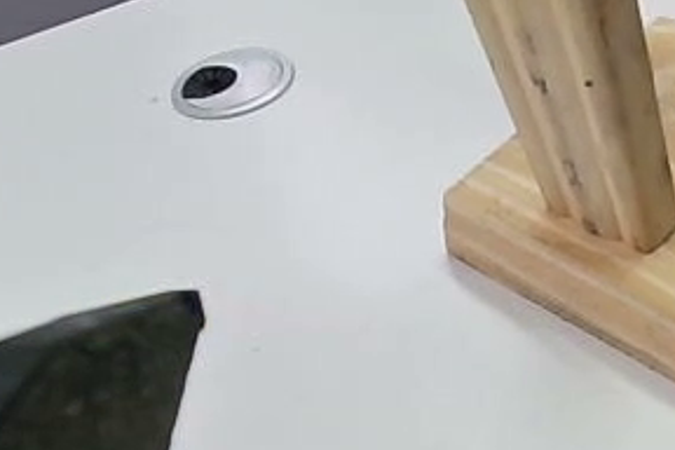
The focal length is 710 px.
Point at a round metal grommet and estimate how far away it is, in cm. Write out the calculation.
Pixel: (240, 80)
Endpoints: (175, 102), (292, 63)
Size in the image = √((292 - 175)² + (102 - 63)²) = 123 px
Actual size ≈ 6.0 cm
Depth = focal length · actual size / size in the image = 710 · 6.0 / 123 = 34.6 cm
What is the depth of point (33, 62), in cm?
38.0
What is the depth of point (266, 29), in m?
0.379
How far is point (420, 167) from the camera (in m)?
0.286
